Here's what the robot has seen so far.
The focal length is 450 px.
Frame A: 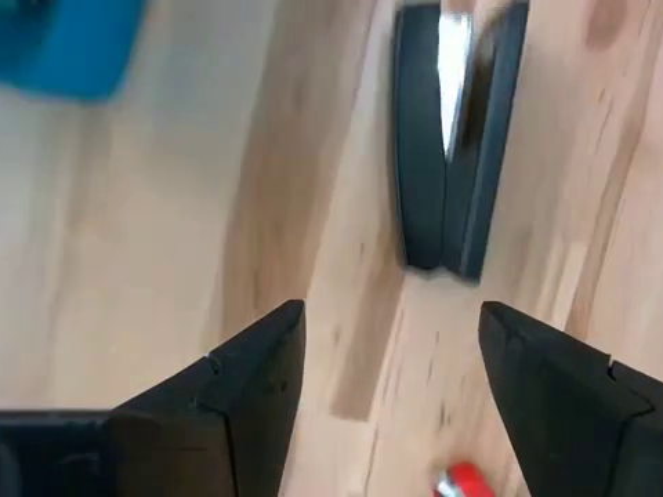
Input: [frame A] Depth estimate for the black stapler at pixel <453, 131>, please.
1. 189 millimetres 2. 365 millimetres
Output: 1.
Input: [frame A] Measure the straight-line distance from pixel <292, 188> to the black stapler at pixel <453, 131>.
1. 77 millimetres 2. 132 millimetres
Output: 1.
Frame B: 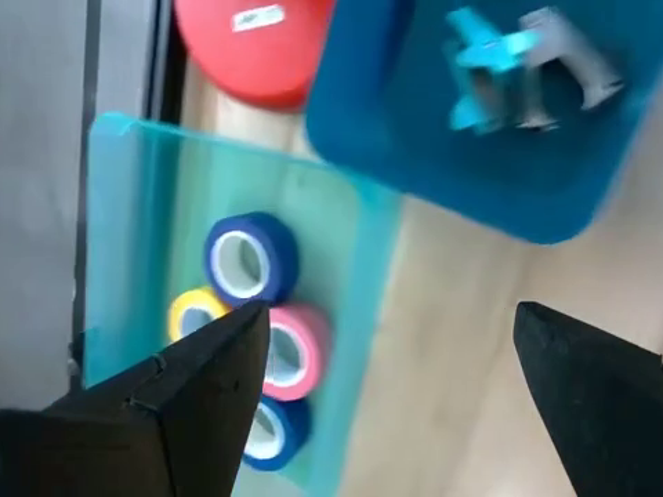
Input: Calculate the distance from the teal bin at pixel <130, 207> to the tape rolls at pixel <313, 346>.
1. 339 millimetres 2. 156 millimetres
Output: 2.
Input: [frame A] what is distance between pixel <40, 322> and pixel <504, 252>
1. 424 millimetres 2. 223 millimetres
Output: 2.
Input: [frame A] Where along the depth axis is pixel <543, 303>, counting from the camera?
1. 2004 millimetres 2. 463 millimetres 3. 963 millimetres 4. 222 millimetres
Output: 4.
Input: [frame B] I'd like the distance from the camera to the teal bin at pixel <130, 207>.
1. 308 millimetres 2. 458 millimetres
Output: 1.
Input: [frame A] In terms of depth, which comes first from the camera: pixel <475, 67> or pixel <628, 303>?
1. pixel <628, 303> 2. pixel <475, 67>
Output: 2.
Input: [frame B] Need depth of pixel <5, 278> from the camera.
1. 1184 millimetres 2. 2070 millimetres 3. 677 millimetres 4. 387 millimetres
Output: 2.
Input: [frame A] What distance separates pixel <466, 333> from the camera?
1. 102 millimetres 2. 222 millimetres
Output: 2.
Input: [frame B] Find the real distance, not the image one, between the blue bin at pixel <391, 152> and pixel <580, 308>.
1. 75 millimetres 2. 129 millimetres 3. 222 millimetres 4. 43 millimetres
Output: 2.
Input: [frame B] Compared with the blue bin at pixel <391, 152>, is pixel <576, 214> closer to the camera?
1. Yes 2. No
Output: 1.
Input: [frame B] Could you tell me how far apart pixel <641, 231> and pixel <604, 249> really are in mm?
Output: 18 millimetres
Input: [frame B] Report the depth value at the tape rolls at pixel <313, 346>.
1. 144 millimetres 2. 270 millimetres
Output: 2.
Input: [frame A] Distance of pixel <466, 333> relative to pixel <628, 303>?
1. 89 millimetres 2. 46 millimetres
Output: 1.
